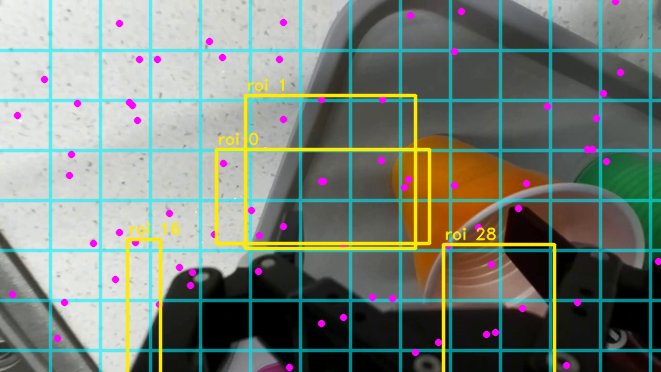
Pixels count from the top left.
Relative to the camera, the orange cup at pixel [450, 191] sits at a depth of 0.171 m.
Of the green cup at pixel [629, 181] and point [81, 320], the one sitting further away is point [81, 320].
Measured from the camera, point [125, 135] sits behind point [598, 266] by 0.128 m.
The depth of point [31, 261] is 0.257 m.
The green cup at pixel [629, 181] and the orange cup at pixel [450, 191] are 0.152 m apart.
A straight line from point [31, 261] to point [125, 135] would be 0.118 m long.
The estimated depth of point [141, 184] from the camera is 0.243 m.
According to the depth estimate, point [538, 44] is 0.224 m from the camera.
